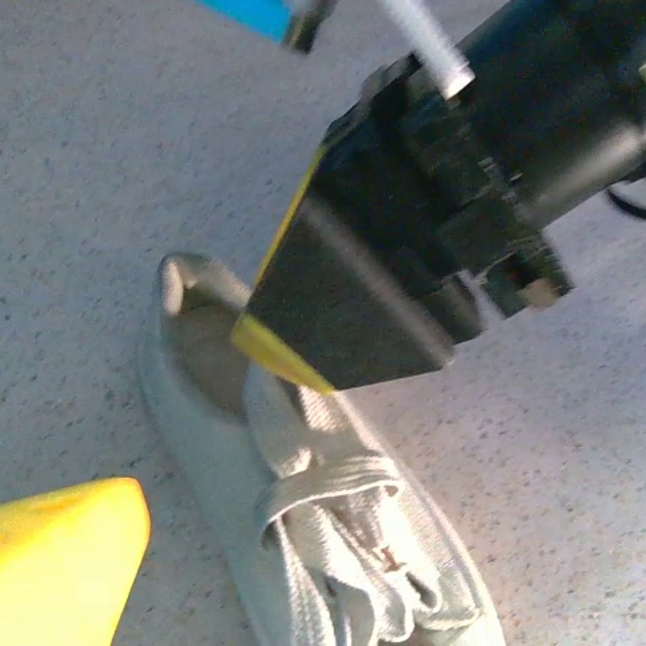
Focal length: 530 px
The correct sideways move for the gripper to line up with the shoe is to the left.
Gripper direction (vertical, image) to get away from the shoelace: up.
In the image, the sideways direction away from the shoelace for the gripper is right.
